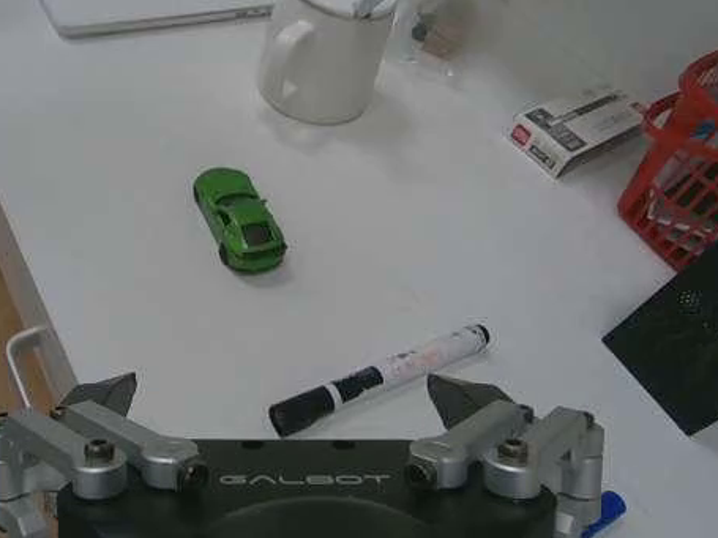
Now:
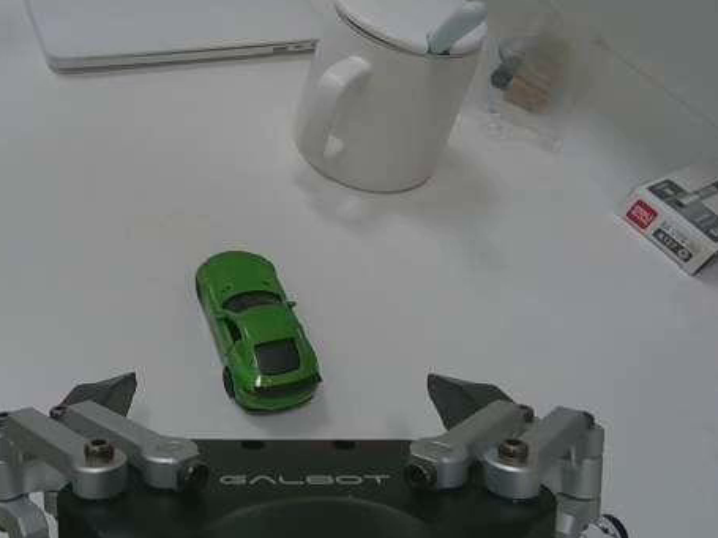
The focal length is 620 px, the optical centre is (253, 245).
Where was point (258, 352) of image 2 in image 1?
[243, 230]
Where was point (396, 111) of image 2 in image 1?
[333, 61]
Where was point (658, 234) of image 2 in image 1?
[533, 149]
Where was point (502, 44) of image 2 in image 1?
[419, 5]
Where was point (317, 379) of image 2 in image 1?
[285, 246]
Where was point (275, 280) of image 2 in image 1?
[251, 186]
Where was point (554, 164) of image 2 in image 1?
[458, 100]
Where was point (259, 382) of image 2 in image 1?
[246, 249]
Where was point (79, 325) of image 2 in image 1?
[114, 223]
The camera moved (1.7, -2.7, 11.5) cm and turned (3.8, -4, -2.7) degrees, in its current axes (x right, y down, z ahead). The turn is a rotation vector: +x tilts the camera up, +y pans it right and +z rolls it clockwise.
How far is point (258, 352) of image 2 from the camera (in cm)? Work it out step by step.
Match in image 1: (243, 230)
Lens distortion: small
Without the rotation = (243, 230) rotated by (-3.8, 4, 2.7) degrees = (286, 272)
Shift in y = 272 - 352 = -80 px
Pixels from centre = 272 - 245 = 27 px
Depth = (focal length * move down - pixels from centre * move ahead) / shift = (620 * (-2.7) - 27 * 11.5) / (-80) = (-1674 - 310.5) / (-80) = -1984.5 / (-80) = 24.8 cm
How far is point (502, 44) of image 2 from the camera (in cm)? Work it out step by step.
Match in image 1: (419, 5)
Lens distortion: small
Without the rotation = (419, 5) rotated by (-3.8, 4, 2.7) degrees = (472, 56)
Shift in x = 472 - 502 = -30 px
Pixels from centre = 472 - 253 = 219 px
Depth = (focal length * move right - pixels from centre * move ahead) / shift = (620 * 1.7 - 219 * 11.5) / (-30) = (1054 - 2518.5) / (-30) = -1464.5 / (-30) = 48.8 cm
